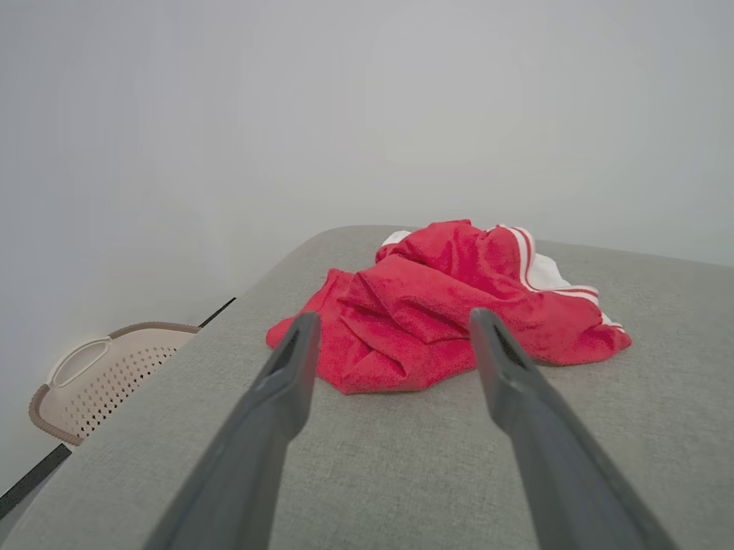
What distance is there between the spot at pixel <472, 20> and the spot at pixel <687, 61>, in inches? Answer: 11.0 in
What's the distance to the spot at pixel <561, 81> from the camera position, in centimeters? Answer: 48.0 cm
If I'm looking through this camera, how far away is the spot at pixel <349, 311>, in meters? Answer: 0.305 m
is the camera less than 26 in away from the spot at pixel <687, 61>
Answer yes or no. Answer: Yes
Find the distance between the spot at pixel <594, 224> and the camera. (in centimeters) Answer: 56.0 cm
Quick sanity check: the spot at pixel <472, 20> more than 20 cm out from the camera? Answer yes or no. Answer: Yes
